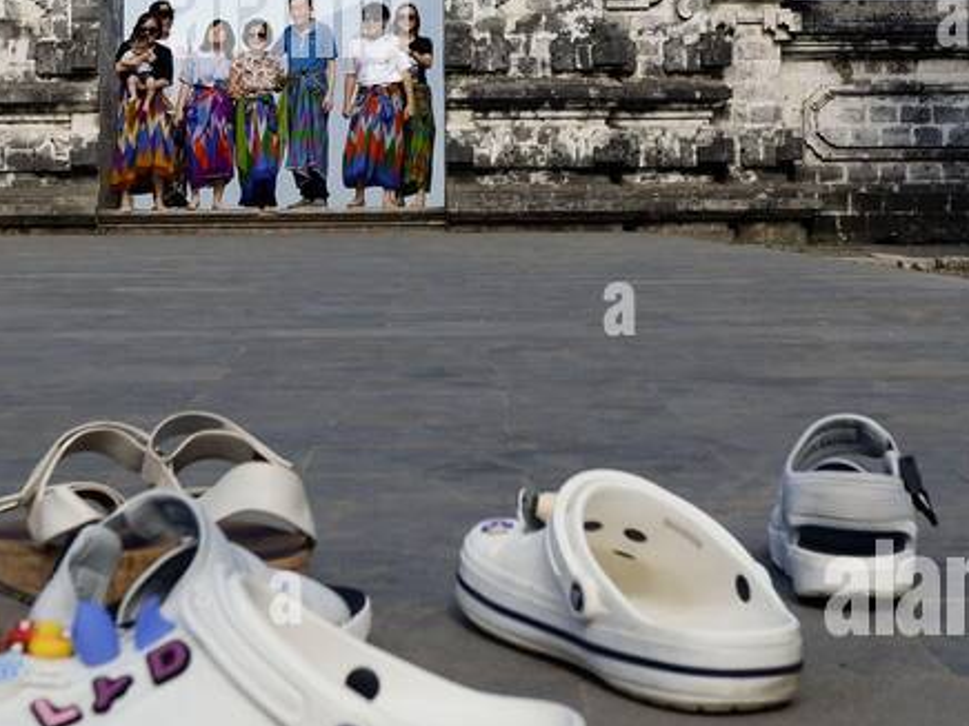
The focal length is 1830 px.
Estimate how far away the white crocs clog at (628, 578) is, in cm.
211.5
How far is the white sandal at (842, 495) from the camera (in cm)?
251.6
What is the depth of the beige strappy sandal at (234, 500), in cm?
252.0
